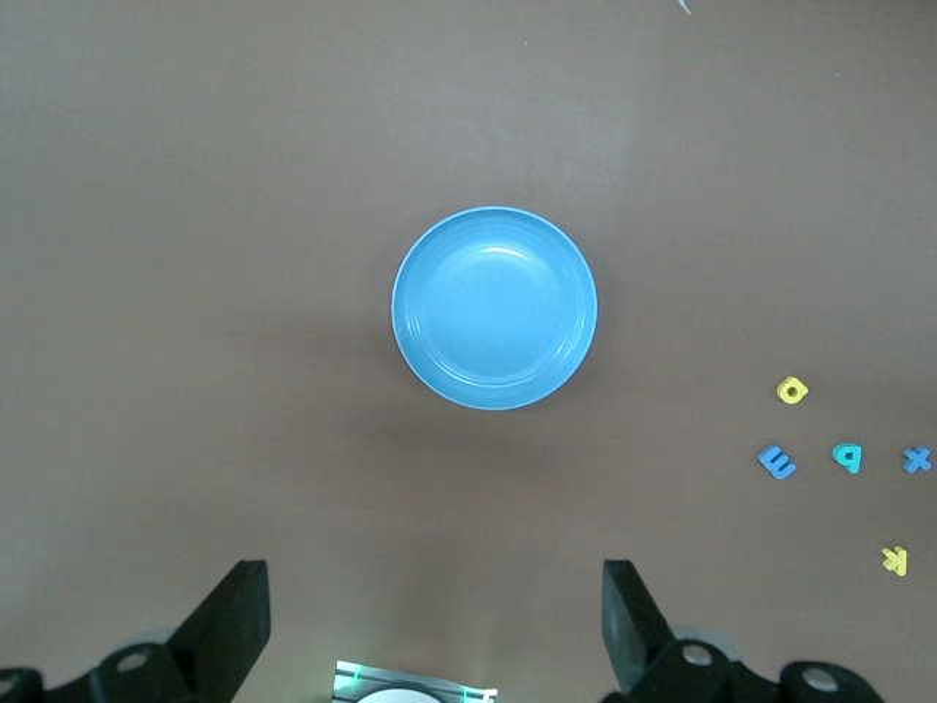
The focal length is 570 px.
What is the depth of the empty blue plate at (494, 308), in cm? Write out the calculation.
Actual size ≈ 19.8 cm
Opposite edges: (391, 308), (598, 308)
Apparent size = 598 - 391 = 207 px
Distance from the camera = focal length · actual size / apparent size = 570 · 19.8 / 207 = 54.5 cm
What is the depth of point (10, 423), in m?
0.61
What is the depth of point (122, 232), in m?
0.56
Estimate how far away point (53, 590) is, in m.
0.65
